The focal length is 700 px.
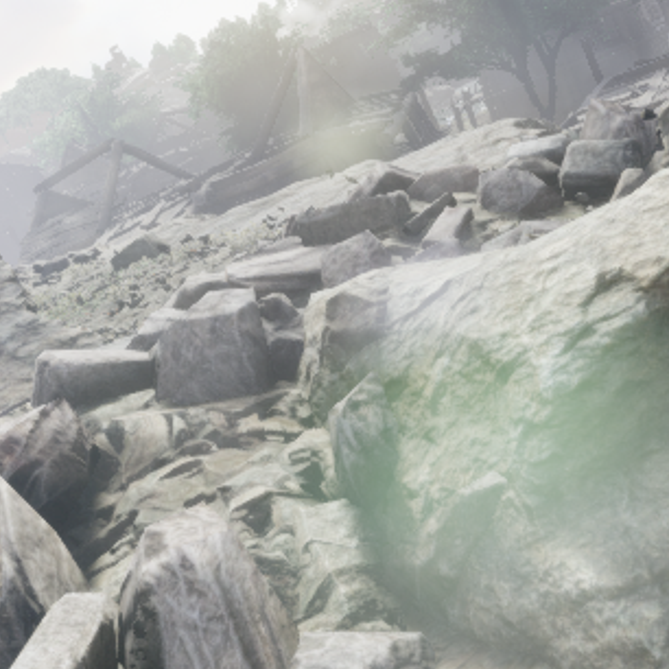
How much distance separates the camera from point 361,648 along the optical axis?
1.72 m

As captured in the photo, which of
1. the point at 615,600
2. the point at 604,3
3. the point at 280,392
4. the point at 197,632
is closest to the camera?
the point at 615,600

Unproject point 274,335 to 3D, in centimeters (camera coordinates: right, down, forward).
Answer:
(-27, -2, 333)

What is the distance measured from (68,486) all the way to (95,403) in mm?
824

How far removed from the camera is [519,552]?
1705mm

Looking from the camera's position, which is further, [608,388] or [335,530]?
[335,530]

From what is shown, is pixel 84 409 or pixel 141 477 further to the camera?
pixel 84 409

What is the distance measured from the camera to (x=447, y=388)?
208cm

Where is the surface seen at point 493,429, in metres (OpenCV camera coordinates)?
(0.42, 0.23, 1.87)

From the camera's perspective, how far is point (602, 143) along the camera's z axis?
3.98m

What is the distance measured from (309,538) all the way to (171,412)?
97cm

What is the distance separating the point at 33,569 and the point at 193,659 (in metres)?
0.54

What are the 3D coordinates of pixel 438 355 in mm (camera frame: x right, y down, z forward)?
(323, 50, 2173)

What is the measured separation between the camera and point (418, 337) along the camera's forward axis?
2.30 m

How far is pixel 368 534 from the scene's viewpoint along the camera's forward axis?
2.19 metres

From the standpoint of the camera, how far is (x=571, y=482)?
5.48ft

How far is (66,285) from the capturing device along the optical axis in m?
11.9

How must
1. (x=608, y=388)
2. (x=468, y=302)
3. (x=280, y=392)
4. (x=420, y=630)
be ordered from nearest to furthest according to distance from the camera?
1. (x=608, y=388)
2. (x=420, y=630)
3. (x=468, y=302)
4. (x=280, y=392)

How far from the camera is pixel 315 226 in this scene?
4442 mm

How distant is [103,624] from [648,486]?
127 cm

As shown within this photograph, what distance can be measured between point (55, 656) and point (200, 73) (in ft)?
133

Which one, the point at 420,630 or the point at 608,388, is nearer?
the point at 608,388

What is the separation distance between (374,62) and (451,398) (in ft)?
154
